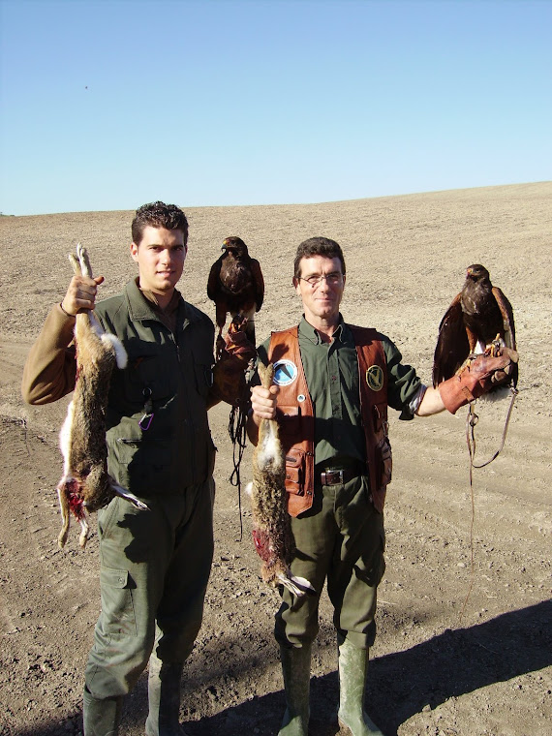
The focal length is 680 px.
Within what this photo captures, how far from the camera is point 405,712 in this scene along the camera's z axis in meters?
3.53

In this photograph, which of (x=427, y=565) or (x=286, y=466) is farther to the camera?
(x=427, y=565)

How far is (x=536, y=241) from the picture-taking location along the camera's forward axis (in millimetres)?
19328

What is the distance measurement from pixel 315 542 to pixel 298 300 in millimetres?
12358

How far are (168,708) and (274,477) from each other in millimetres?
1259

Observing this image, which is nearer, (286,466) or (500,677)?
(286,466)

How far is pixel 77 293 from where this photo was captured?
2.70 m

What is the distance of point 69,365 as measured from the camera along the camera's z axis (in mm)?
2949

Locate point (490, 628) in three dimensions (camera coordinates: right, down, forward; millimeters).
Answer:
(1324, 1605, 4207)

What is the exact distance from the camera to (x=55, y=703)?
11.8 ft

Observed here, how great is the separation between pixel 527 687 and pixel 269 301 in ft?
40.0

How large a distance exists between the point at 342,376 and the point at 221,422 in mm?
5197

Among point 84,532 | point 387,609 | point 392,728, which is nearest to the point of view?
point 84,532

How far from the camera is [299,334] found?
3.28 meters

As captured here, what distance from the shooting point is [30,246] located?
24406 millimetres

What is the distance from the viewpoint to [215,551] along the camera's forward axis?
206 inches

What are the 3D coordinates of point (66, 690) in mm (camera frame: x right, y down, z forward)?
(-1140, 1756, 3705)

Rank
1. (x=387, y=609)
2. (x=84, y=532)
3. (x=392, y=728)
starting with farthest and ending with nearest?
(x=387, y=609)
(x=392, y=728)
(x=84, y=532)

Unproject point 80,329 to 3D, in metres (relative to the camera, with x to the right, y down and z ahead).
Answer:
(-0.79, -0.16, 2.76)

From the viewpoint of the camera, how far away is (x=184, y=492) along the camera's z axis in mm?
3055

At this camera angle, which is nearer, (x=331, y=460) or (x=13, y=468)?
(x=331, y=460)

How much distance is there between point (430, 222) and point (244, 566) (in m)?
21.9

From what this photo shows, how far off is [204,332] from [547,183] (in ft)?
119
